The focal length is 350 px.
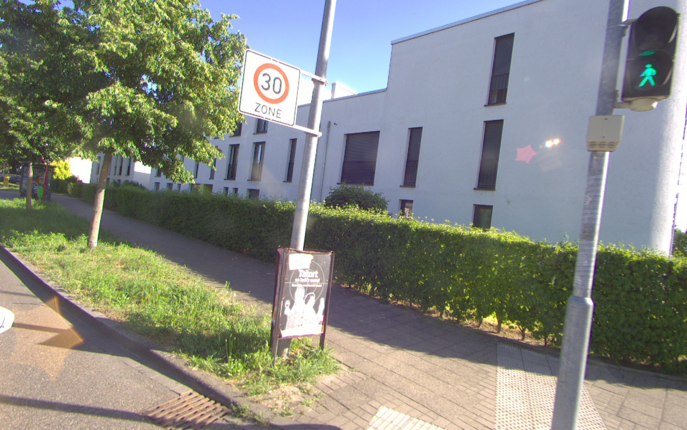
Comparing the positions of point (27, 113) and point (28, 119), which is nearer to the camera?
point (28, 119)

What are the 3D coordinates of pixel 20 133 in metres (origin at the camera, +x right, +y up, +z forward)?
(-12.05, 3.26, 13.12)

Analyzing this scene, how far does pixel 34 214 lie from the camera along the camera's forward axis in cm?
1383

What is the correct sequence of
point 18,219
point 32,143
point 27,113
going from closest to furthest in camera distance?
point 18,219 → point 32,143 → point 27,113

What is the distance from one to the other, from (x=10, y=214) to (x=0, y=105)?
413 centimetres

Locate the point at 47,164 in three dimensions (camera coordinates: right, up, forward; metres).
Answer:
(-18.80, 3.67, 22.32)

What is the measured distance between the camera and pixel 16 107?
13.8 meters

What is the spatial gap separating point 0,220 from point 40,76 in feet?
19.2

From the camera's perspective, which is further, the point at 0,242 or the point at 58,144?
the point at 58,144

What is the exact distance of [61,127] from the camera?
14.5 metres

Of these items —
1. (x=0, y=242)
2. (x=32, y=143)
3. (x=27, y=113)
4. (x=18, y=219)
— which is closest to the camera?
(x=0, y=242)

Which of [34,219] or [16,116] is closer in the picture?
[34,219]

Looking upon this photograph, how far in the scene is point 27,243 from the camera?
6.69m

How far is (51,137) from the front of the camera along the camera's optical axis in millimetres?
14222

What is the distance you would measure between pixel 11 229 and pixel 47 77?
4785mm

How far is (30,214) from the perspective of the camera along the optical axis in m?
13.7

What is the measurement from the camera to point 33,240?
8.08m

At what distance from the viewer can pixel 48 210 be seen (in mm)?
15531

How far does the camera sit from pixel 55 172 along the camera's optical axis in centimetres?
2581

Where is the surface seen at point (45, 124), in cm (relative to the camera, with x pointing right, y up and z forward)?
(-1164, 373, 1370)

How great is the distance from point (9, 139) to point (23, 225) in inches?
226

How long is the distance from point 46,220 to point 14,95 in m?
5.51

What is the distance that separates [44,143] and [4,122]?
1374 mm
